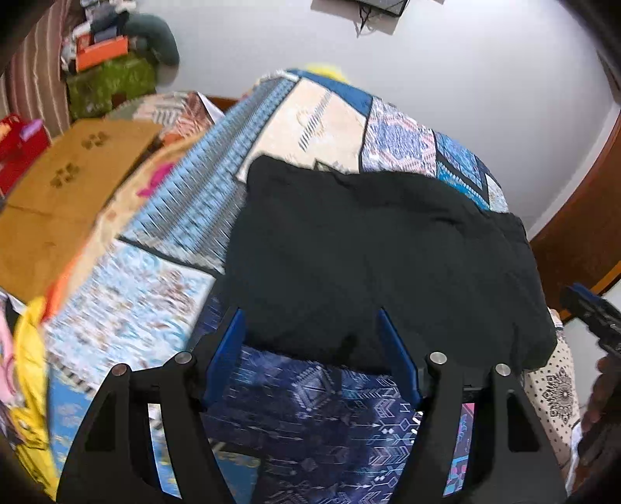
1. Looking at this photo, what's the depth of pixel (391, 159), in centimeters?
42.2 centimeters
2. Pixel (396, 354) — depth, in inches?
3.2 inches
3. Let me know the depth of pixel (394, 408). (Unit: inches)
5.7 inches
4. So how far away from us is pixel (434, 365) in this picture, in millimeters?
66 millimeters
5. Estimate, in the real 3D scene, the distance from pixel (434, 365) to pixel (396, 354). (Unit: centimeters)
1.7 centimeters
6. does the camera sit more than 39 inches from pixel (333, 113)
no
